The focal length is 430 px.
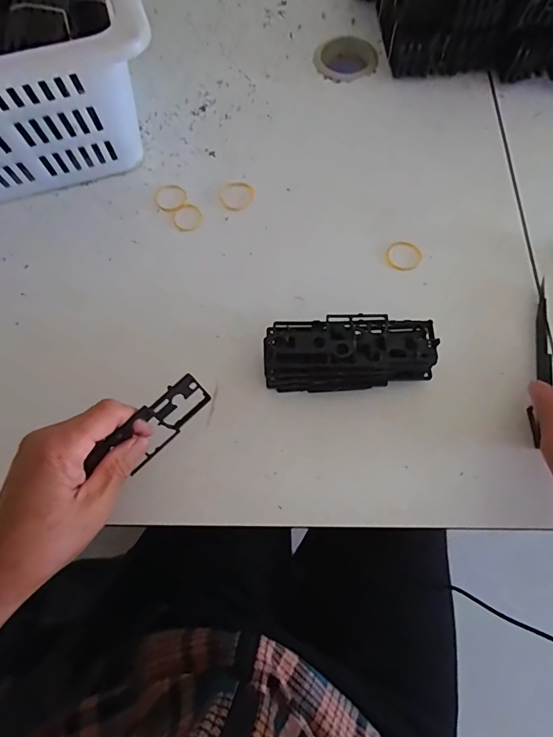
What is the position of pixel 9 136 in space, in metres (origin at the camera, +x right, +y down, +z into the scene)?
(-0.221, -0.193, 0.356)

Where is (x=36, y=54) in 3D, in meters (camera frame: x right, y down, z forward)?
(-0.162, -0.213, 0.290)

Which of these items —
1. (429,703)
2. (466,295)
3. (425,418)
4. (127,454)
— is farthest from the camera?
(429,703)

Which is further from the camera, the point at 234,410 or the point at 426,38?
the point at 426,38

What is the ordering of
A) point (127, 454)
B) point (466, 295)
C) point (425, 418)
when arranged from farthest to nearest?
point (466, 295) > point (425, 418) > point (127, 454)

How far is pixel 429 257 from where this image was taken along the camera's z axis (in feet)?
1.280

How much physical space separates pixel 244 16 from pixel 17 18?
275 mm

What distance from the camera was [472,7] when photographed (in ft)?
1.316

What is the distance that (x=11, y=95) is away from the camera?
0.318m

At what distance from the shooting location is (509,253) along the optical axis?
0.387 m

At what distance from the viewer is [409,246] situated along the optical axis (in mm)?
394

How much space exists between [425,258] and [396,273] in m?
0.030

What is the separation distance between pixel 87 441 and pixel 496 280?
35.2 cm

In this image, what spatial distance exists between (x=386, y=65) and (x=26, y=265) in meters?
0.435

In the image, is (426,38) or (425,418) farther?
(426,38)

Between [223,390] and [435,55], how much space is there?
409 millimetres

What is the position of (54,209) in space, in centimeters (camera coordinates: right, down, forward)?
(-21.8, -15.7, 42.2)

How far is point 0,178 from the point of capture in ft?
1.300

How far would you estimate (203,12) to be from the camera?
52.6 cm

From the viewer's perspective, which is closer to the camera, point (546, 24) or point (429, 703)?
point (546, 24)

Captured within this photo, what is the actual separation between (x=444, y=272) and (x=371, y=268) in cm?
6.5

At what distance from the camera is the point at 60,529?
0.241 metres

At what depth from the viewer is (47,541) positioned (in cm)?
23.6
